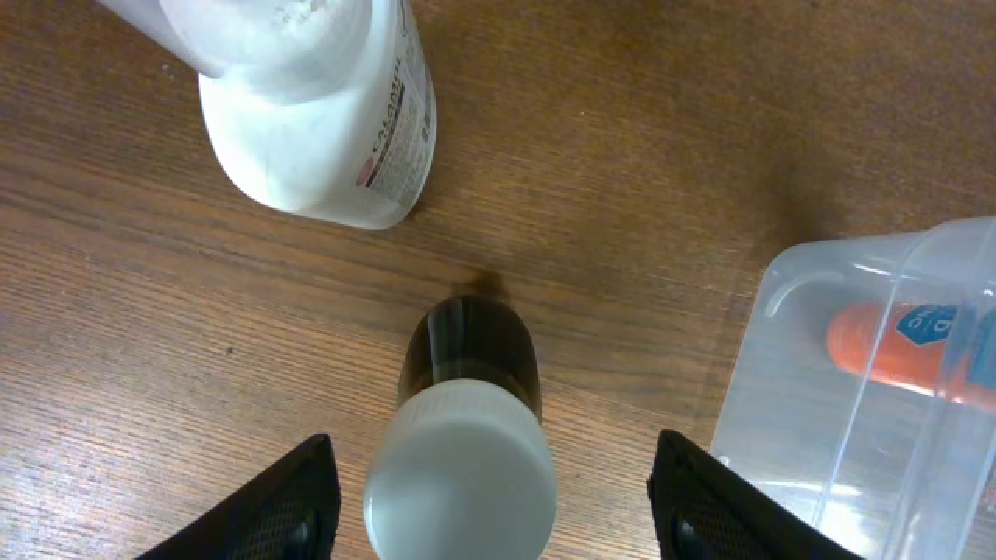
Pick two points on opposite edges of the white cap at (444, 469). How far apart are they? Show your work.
Physical size ~ 2.8 cm
Opposite edges: (371, 469), (553, 469)
Apparent size = 553 - 371 = 182 px
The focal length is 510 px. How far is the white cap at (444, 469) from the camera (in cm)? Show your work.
Depth = focal length * physical size / apparent size = 510 * 2.8 / 182 = 7.8 cm
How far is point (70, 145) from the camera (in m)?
0.18
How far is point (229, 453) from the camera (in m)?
0.19
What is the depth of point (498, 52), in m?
0.18
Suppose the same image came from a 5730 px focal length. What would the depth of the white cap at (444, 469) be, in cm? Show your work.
Depth = focal length * physical size / apparent size = 5730 * 2.8 / 182 = 88.2 cm
